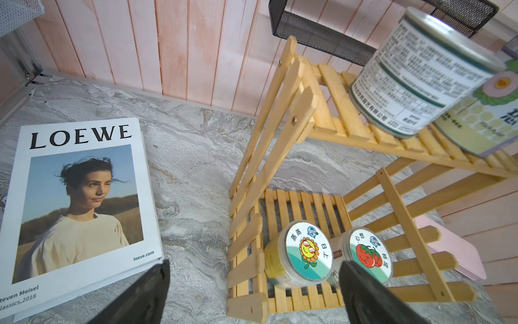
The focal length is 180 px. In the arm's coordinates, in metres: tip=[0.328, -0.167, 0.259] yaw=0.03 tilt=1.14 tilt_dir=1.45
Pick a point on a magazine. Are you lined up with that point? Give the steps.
Magazine: at (79, 233)
Where the gripper would land if lowered vertically: (208, 298)
Error right in the picture ≈ -0.186 m
Error up in the picture ≈ 0.065 m
Picture right, in the arm's axes = (cos(yaw), sin(yaw)) = (cos(0.03), sin(0.03)) = (1.000, 0.030)
Picture up, in the arm's axes = (-sin(yaw), cos(yaw)) = (-0.030, 1.000)
Move = error right * picture right + error up * picture up = -0.186 * (1.000, 0.030) + 0.065 * (-0.030, 1.000) = (-0.188, 0.059) m
New position = tip + move = (0.328, -0.167) + (-0.188, 0.059) = (0.140, -0.108) m
Length of the move = sqrt((-0.188)^2 + 0.059^2) = 0.197 m
Lined up (within 0.02 m)? 0.197 >= 0.02, so no
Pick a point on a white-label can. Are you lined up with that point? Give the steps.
White-label can: at (429, 66)
Where the gripper would land if lowered vertically: (208, 298)
Error right in the picture ≈ 0.097 m
Error up in the picture ≈ 0.102 m
Picture right, in the arm's axes = (cos(yaw), sin(yaw)) = (cos(0.03), sin(0.03)) = (1.000, 0.030)
Picture up, in the arm's axes = (-sin(yaw), cos(yaw)) = (-0.030, 1.000)
Move = error right * picture right + error up * picture up = 0.097 * (1.000, 0.030) + 0.102 * (-0.030, 1.000) = (0.094, 0.105) m
New position = tip + move = (0.328, -0.167) + (0.094, 0.105) = (0.422, -0.062) m
Length of the move = sqrt(0.094^2 + 0.105^2) = 0.141 m
Lined up (within 0.02 m)? 0.141 >= 0.02, so no
